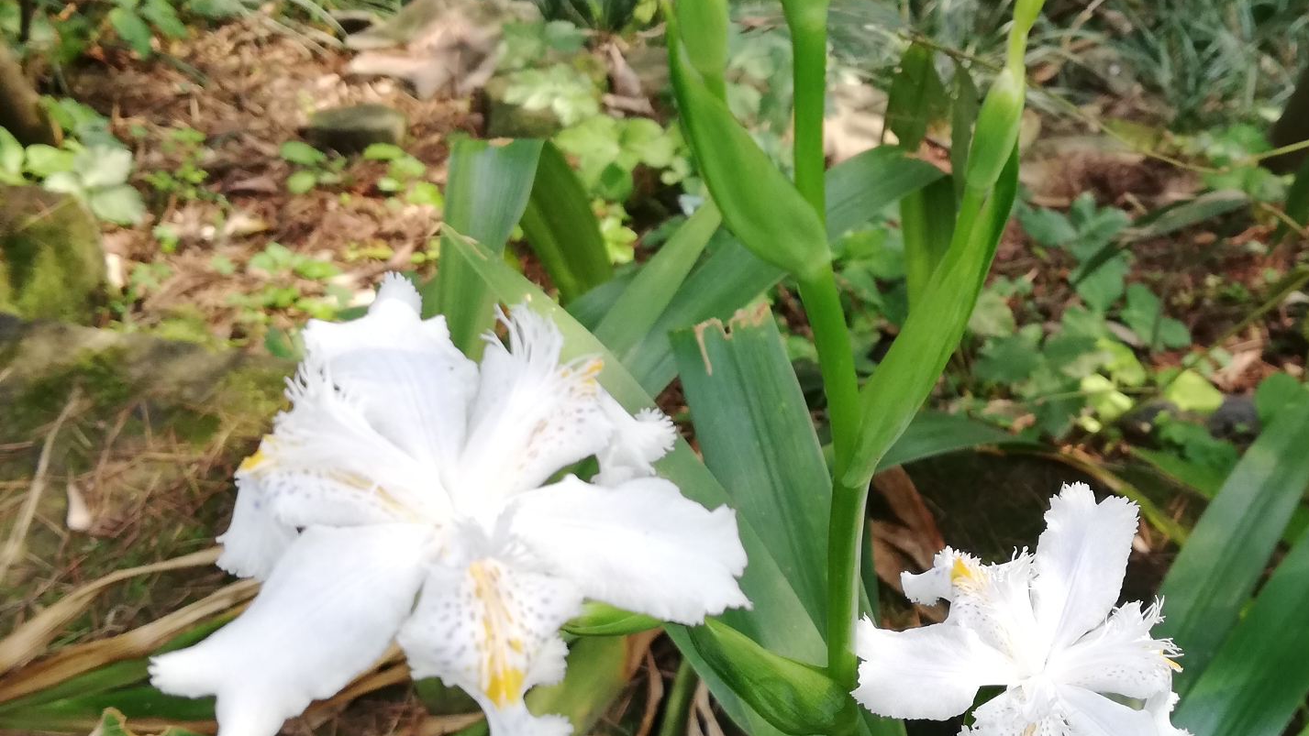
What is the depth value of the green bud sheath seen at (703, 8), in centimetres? 14.7cm
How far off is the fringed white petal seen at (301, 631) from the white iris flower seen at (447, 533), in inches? 0.7in
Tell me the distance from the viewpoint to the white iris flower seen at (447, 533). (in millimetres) 160mm
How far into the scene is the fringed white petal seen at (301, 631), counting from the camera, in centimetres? 15.2cm
